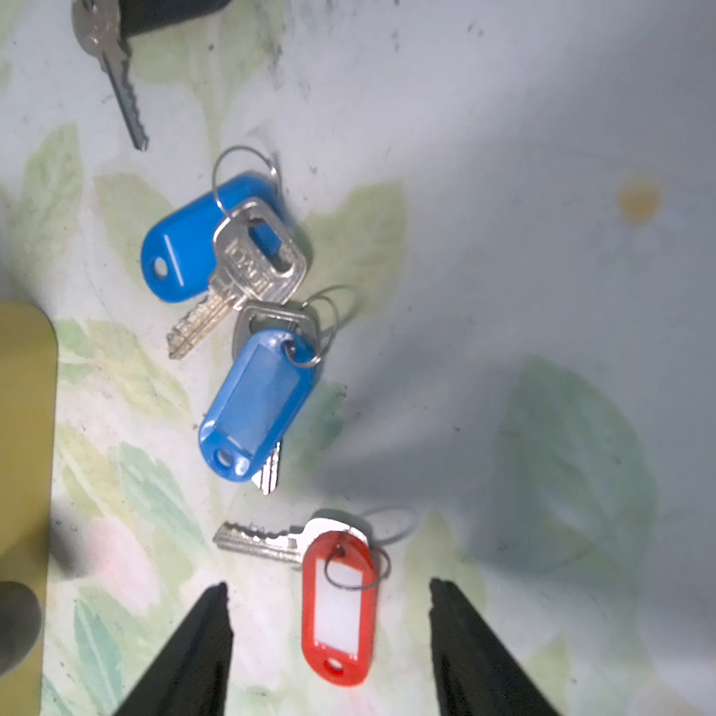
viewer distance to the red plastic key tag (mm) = 119
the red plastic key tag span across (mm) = 22
